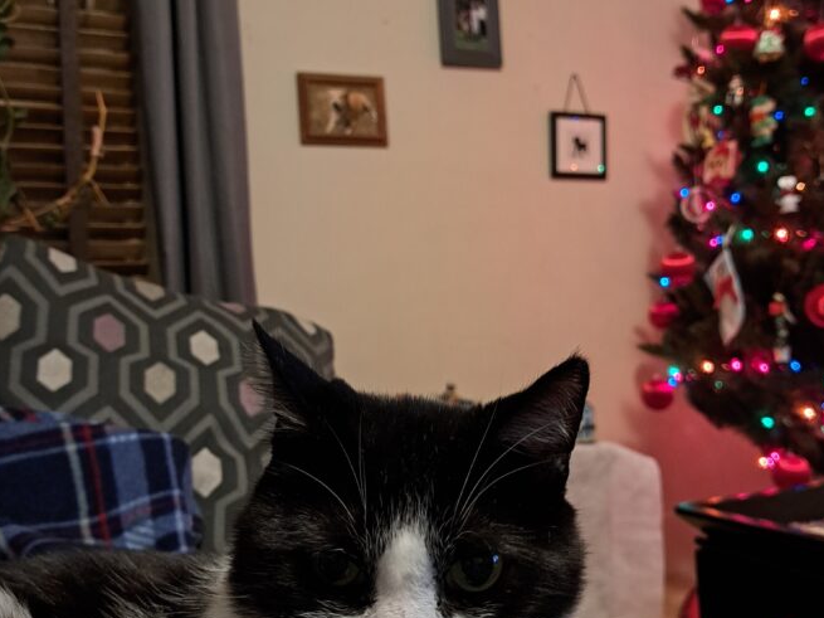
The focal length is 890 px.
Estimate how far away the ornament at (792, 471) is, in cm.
190.0
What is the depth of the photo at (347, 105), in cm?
208.8
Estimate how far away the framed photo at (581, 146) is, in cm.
236.4
